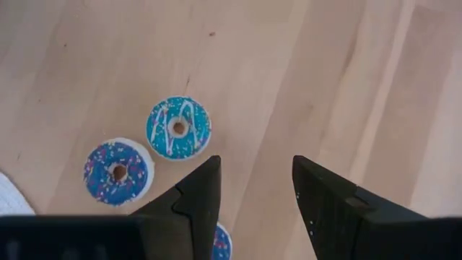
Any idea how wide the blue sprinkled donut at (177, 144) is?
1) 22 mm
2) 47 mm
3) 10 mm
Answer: 2
